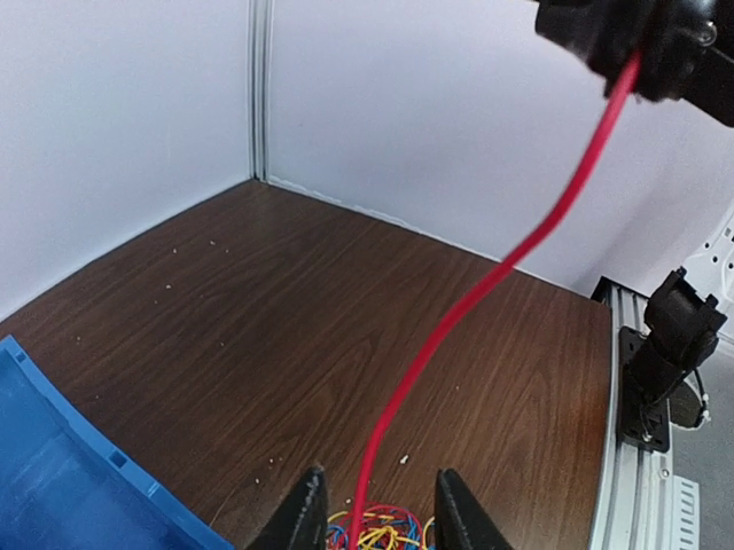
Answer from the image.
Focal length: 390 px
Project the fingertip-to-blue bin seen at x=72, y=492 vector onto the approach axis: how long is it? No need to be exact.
approx. 0.07 metres
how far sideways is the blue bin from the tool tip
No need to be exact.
left: 0.26 metres
